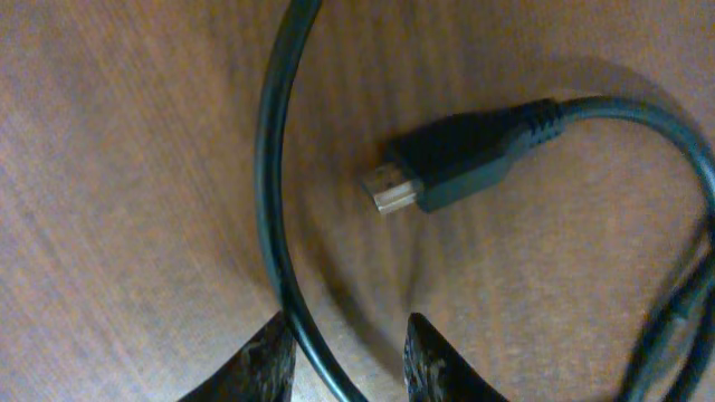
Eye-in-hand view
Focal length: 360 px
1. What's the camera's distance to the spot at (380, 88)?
approx. 9.3cm
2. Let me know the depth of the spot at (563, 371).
approx. 12.0cm
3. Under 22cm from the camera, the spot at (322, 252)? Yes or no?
yes
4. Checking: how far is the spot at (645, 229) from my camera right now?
approx. 11.4cm
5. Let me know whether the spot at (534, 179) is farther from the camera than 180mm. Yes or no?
no
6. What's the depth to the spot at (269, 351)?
approx. 6.9cm
